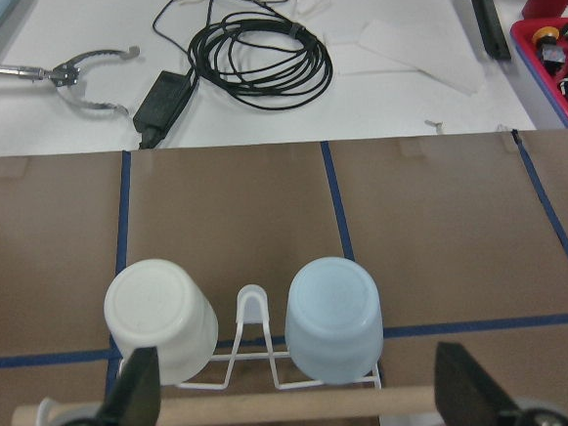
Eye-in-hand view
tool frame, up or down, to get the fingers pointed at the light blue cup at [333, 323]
down

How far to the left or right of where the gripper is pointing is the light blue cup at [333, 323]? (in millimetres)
right 36 millimetres

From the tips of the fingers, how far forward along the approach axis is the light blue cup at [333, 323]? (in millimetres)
139 millimetres

